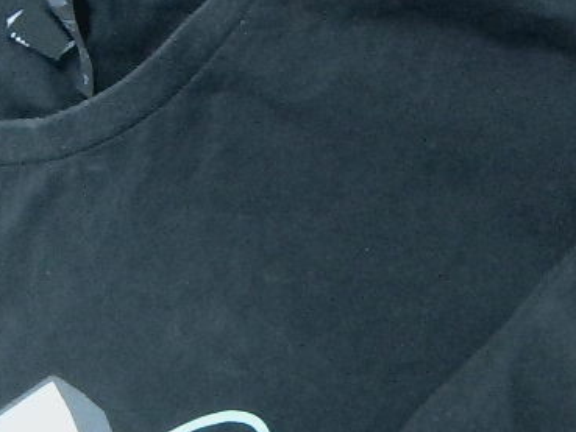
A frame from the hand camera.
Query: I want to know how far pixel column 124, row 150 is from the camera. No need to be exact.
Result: 25 cm
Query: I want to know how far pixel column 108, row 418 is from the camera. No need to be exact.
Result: 25 cm
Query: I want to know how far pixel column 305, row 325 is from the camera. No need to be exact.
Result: 23 cm
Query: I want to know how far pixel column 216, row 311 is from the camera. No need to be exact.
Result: 24 cm
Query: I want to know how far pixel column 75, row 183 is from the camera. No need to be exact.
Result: 25 cm
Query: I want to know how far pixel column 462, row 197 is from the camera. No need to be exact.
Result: 22 cm
